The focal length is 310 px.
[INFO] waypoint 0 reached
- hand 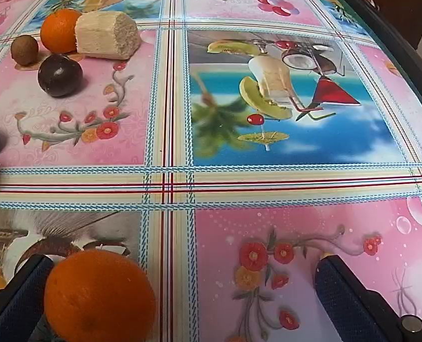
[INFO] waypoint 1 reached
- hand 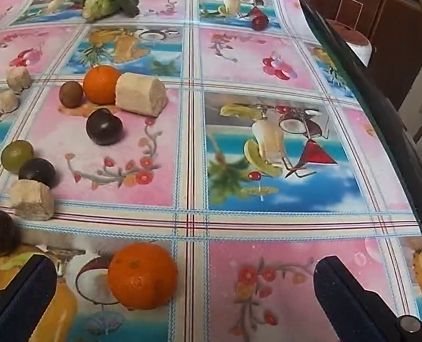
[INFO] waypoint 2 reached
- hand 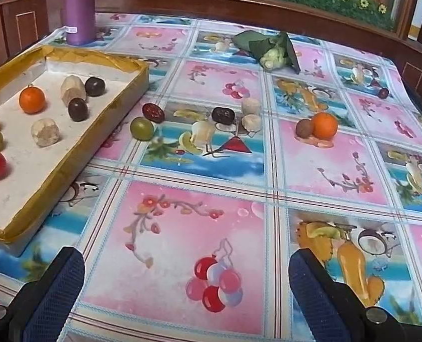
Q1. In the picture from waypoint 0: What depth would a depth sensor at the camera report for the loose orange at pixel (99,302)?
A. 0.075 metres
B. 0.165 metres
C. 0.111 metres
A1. A

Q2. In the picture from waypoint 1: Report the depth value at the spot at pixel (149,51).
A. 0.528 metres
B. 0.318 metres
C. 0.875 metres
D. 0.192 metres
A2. B

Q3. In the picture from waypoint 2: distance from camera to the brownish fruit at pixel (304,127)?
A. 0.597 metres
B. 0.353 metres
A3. B

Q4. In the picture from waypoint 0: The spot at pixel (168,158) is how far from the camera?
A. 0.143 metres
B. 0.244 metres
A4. A

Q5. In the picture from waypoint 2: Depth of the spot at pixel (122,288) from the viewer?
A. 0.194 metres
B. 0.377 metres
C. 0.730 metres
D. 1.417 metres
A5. A

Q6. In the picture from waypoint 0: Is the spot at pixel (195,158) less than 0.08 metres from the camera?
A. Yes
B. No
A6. B

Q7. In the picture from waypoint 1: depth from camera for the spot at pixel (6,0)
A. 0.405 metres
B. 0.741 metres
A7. A

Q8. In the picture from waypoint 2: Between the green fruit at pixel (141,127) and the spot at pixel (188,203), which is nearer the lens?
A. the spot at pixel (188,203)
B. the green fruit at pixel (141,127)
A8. A

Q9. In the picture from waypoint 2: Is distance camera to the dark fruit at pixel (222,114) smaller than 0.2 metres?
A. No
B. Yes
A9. A

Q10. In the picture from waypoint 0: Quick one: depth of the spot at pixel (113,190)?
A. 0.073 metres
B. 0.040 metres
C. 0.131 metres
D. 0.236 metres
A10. C

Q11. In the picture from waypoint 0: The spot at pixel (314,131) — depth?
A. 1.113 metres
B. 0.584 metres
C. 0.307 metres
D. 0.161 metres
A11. D

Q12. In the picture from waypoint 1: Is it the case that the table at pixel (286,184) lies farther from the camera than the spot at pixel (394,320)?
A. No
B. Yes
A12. B

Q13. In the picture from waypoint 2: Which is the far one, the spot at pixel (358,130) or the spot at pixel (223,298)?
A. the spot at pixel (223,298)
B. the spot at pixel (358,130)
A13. B

